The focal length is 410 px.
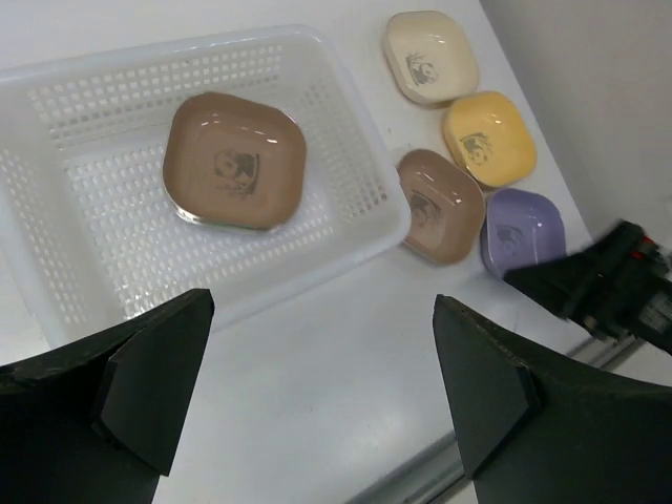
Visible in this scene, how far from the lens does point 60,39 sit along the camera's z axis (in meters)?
0.45

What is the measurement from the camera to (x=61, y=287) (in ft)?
1.13

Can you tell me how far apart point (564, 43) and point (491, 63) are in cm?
11.4

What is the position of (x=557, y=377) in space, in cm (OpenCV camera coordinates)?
(4.0, 2.2, 7.3)

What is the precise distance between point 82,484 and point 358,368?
42.8 cm

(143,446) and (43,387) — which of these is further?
(143,446)

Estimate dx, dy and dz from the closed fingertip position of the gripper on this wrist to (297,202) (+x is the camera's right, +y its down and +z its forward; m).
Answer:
(-0.035, -0.075, 0.296)

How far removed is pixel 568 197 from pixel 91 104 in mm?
687

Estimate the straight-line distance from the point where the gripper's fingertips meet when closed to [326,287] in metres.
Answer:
0.35

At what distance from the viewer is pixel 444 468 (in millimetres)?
506

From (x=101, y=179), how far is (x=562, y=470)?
1.560 ft

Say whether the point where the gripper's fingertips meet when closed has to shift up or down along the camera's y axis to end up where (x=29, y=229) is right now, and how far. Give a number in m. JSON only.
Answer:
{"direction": "up", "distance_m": 0.038}

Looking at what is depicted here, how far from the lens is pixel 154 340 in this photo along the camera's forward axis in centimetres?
10.6

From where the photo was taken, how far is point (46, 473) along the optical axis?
0.07 meters

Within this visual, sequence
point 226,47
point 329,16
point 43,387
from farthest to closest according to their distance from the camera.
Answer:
1. point 329,16
2. point 226,47
3. point 43,387

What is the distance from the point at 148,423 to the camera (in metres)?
0.10

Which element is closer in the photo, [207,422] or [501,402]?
[501,402]

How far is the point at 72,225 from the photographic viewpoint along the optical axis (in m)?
0.41

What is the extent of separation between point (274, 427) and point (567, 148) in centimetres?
64.5

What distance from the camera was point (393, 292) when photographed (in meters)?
0.53

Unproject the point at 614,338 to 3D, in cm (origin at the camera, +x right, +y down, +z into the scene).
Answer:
(26.5, 7.9, 38.7)

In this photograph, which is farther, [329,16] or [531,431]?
[329,16]

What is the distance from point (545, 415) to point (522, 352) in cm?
2.2

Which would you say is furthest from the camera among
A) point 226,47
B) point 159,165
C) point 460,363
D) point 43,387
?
point 159,165

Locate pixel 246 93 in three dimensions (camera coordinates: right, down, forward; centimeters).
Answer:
(-10.4, -18.7, 47.4)

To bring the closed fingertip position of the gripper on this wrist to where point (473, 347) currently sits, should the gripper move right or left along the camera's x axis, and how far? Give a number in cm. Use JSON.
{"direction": "right", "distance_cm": 4.1}

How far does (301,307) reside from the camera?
482 mm
